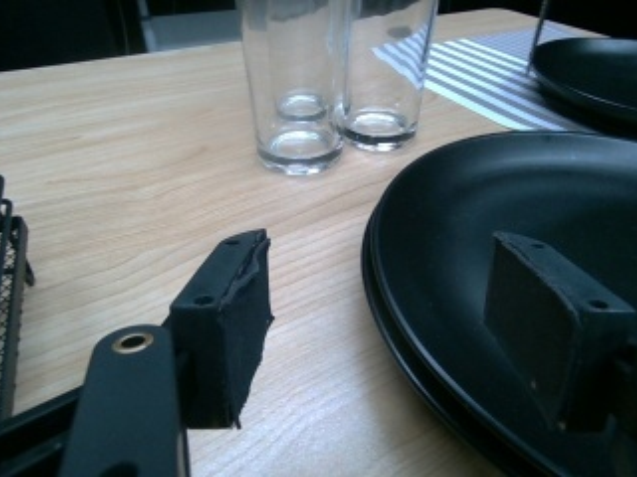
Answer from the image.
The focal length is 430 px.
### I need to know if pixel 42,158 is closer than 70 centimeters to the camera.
yes

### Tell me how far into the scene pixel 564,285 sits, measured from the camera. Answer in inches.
roughly 2.9 inches

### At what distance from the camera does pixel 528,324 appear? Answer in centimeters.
roughly 8.2 centimeters

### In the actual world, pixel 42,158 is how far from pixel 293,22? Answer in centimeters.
roughly 19.4 centimeters

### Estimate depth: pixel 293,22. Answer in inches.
roughly 8.5 inches

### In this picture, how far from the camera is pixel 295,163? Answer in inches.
roughly 10.6 inches

